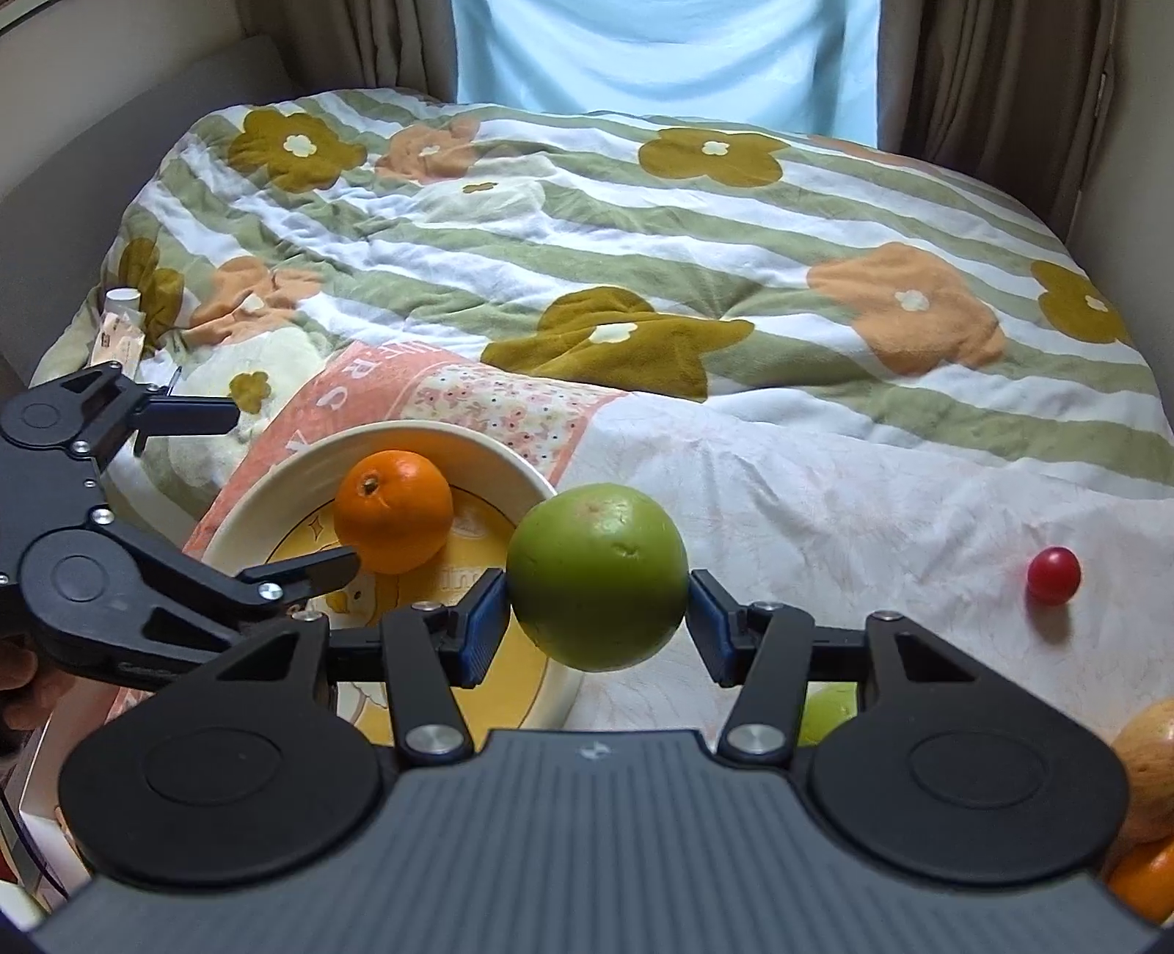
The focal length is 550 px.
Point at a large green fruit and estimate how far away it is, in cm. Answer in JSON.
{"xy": [598, 576], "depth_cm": 11.9}
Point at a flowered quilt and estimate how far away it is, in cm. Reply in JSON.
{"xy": [587, 242], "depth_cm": 74.5}
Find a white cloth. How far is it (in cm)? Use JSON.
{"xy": [843, 498], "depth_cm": 25.6}
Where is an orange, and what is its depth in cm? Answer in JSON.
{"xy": [393, 510], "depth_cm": 22.1}
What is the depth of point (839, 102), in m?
1.086
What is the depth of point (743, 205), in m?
0.765
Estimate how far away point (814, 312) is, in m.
0.612
